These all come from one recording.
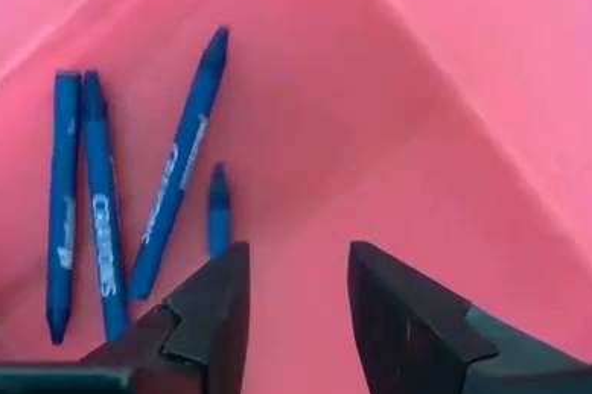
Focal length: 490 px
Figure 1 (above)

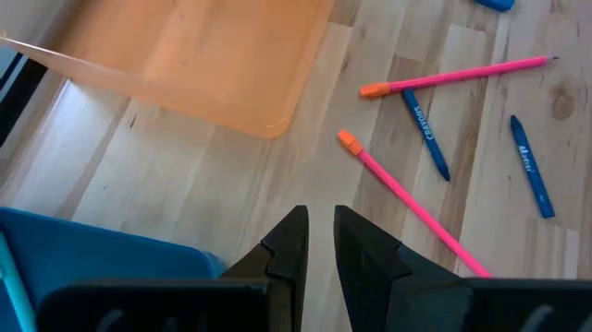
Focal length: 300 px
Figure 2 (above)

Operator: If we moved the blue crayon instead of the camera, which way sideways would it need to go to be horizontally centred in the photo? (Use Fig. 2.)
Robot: left
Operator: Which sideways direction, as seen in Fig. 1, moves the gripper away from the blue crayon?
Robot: right
